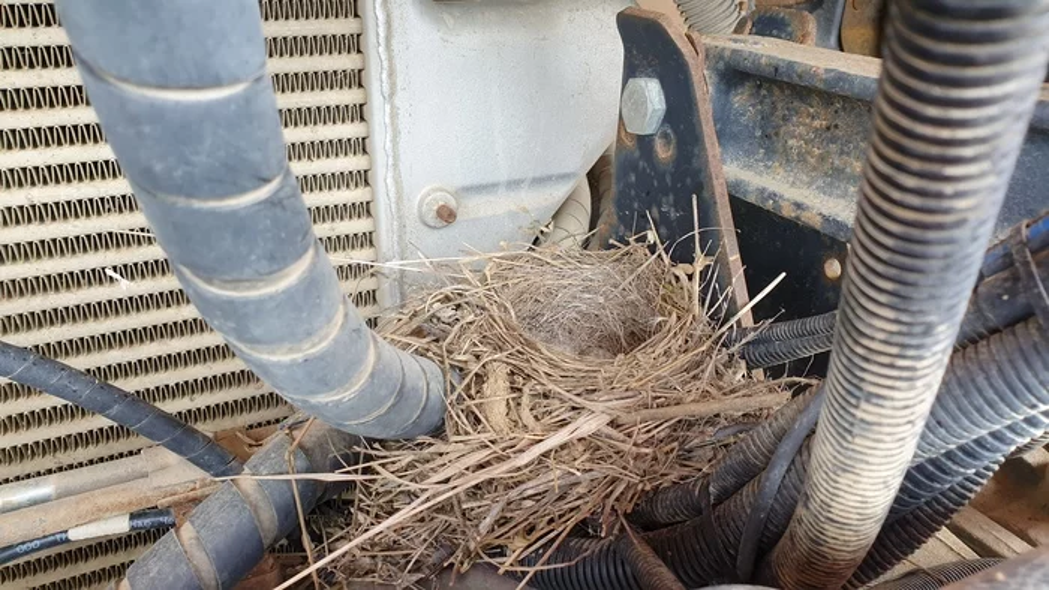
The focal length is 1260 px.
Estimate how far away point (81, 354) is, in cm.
58.6
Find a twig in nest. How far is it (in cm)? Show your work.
Location: (706, 409)
Opposite edges: (616, 420), (788, 399)
Apparent span = sqrt((788 - 616)^2 + (420 - 399)^2) = 173 px
Physical span ≈ 7.7 cm
Distance from the camera = focal length * physical span / apparent span = 1260 * 7.7 / 173 = 56.1 cm
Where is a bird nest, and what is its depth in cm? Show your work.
Location: (546, 412)
Opposite edges: (325, 560), (699, 304)
Apparent span = sqrt((699 - 325)^2 + (560 - 304)^2) = 453 px
Physical span ≈ 20.2 cm
Distance from the camera = focal length * physical span / apparent span = 1260 * 20.2 / 453 = 56.2 cm
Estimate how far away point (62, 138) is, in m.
0.542
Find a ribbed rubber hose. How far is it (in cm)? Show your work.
Location: (721, 472)
Opposite edges: (640, 526), (814, 394)
Apparent span = sqrt((814 - 640)^2 + (526 - 394)^2) = 218 px
Physical span ≈ 8.2 cm
Distance from the camera = focal length * physical span / apparent span = 1260 * 8.2 / 218 = 47.4 cm
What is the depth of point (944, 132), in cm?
32.0
